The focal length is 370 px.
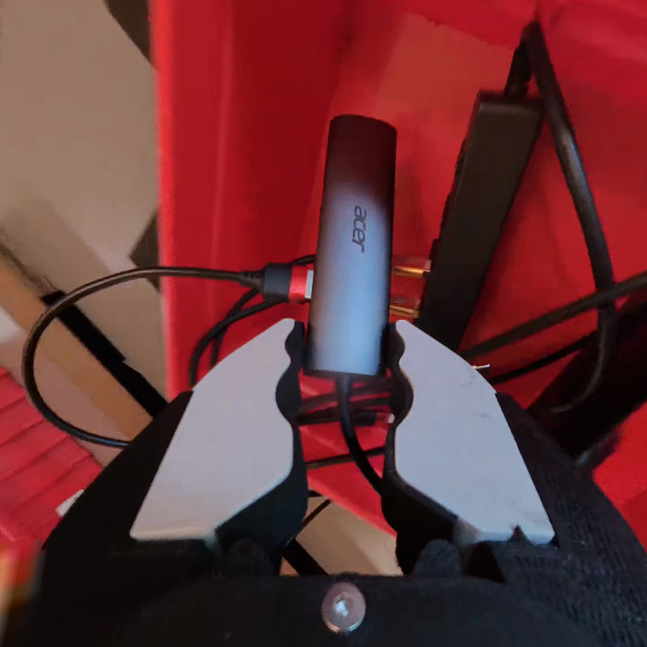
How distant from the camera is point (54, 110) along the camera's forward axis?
302 mm

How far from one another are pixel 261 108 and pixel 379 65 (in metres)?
0.065

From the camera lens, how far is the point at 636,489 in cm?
21.1

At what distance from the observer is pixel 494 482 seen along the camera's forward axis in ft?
0.220

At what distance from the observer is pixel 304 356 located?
5.23 inches

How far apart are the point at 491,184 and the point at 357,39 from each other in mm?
103

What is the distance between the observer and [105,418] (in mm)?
387

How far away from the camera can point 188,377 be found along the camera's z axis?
21.2cm

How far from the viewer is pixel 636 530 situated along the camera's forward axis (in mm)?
200

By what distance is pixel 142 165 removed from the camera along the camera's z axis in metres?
0.288

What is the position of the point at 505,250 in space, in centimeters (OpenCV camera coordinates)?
(9.4, -3.6, 19.2)

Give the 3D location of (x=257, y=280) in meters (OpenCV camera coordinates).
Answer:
(-0.025, -0.015, 0.148)

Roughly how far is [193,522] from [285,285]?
0.096 m

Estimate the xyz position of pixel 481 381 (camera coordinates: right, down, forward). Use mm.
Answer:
(41, 16, 94)

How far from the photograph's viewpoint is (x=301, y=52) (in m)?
0.167
